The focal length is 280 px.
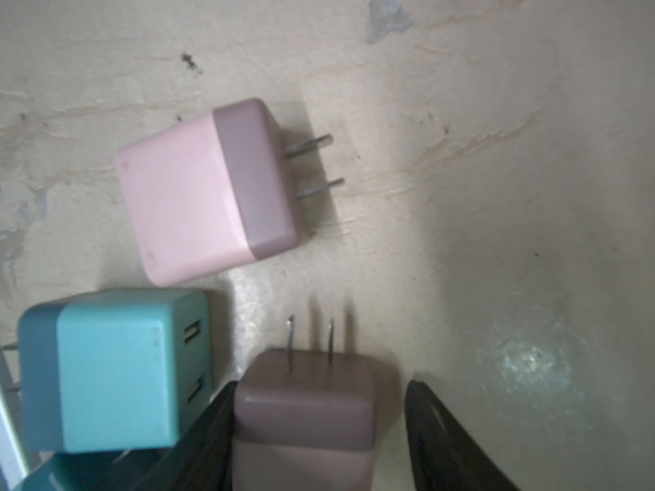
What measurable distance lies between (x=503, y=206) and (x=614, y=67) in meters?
0.057

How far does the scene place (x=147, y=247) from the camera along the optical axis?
3.05 inches

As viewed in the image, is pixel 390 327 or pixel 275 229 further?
pixel 390 327

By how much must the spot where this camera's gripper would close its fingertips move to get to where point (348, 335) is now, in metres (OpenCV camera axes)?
(0.007, -0.019, 0.006)

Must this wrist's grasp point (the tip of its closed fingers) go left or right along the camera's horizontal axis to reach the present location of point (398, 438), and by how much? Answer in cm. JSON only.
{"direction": "right", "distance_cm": 2.6}

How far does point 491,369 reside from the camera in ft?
0.328

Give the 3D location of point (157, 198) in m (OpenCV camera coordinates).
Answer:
(-0.047, -0.012, 0.076)

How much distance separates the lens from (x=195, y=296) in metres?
0.094

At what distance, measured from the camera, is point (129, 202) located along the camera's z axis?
0.253 ft

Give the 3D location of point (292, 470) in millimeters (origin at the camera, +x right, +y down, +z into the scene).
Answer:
(-9, 56, 75)

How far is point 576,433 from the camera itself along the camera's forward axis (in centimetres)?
10.0

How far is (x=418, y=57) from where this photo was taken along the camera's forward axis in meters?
0.097

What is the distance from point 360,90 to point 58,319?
115 mm

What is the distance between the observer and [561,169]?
97 millimetres

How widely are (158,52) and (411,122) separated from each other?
95 millimetres

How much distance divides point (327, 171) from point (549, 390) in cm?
10.8

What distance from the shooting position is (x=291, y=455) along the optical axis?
74 mm

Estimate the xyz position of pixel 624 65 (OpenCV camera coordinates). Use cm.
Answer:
(10.2, -5.8, 9.4)

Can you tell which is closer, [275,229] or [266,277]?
[275,229]

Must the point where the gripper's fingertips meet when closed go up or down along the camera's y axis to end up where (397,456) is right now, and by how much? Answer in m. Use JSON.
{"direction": "down", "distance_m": 0.023}

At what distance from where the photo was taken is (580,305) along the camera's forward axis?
98 millimetres

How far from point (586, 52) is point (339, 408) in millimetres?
135

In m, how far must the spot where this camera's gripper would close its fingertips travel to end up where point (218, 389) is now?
0.042

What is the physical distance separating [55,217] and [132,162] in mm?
58

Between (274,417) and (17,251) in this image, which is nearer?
(274,417)
